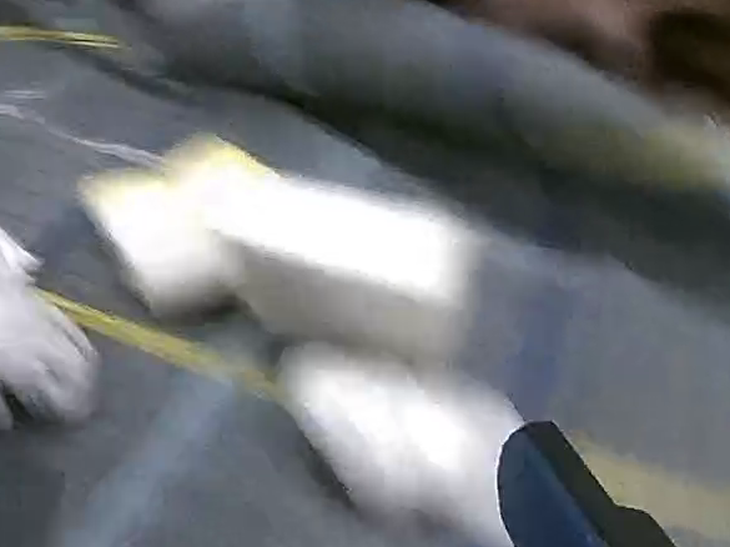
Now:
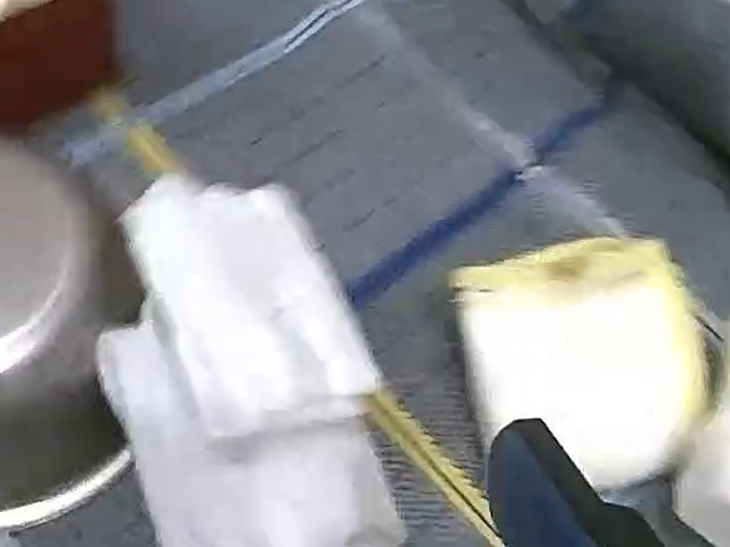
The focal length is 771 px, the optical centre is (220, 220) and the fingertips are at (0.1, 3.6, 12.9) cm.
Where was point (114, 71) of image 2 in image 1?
out of view
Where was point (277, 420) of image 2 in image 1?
out of view
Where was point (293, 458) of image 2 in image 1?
[1, 323]
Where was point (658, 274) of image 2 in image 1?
[239, 160]
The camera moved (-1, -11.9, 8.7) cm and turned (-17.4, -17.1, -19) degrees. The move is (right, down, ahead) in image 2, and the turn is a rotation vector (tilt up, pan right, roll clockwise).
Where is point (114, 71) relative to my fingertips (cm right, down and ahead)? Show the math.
Same point in image 1: out of view, so can't triangulate
Depth by eye ≈ 29.7 cm
Right of the camera = (x - centre x) × depth / focal length = (114 - 220) × 29.7 / 771 = -4.1 cm
Down from the camera = (y - centre y) × depth / focal length = (71 - 220) × 29.7 / 771 = -5.7 cm
From the fingertips = (right, down, depth) - fingertips = (-4.1, -5.7, 29.7) - (0.1, 3.6, 12.9) = (-4.2, -9.3, 16.8) cm
Would the fingertips close on that exact spot? no
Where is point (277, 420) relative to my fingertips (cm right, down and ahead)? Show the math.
Same point in image 1: out of view, so can't triangulate
Depth by eye ≈ 18.1 cm
Right of the camera = (x - centre x) × depth / focal length = (277 - 220) × 18.1 / 771 = 1.3 cm
Down from the camera = (y - centre y) × depth / focal length = (420 - 220) × 18.1 / 771 = 4.7 cm
From the fingertips = (right, down, depth) - fingertips = (1.3, 4.7, 18.1) - (0.1, 3.6, 12.9) = (1.2, 1.1, 5.2) cm
Would the fingertips close on that exact spot? no
